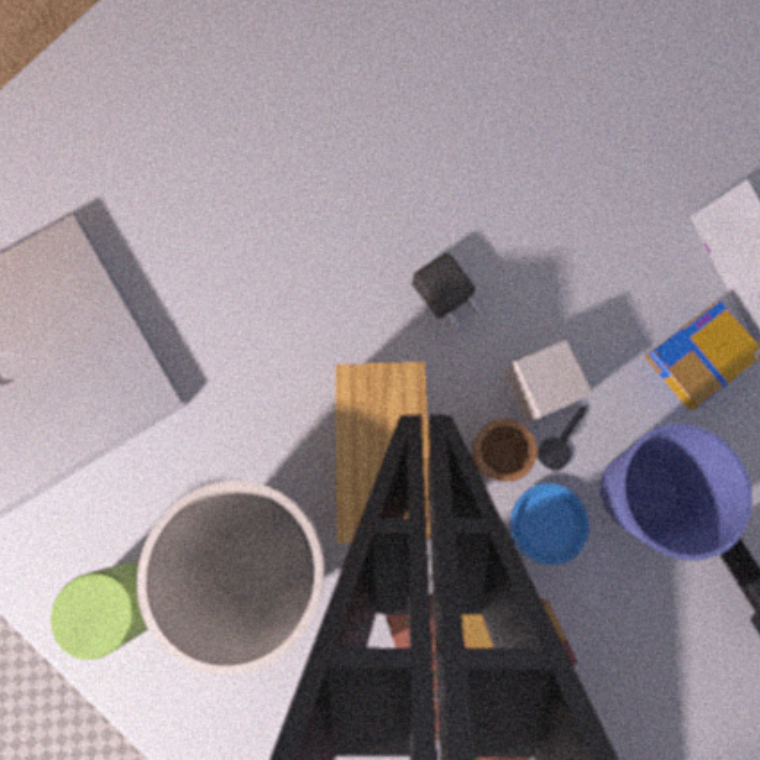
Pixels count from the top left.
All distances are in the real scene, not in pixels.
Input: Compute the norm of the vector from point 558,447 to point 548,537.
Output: 6.3 cm.
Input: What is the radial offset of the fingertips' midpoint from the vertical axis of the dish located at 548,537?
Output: 12.0 cm.
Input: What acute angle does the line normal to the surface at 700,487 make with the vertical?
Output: 80 degrees.
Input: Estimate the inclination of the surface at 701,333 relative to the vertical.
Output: 90 degrees.
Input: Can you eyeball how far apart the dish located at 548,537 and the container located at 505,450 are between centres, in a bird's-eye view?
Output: 5.9 cm.
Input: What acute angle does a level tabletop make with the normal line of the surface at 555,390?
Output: 90 degrees.
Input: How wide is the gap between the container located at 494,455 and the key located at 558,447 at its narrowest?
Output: 1.0 cm.
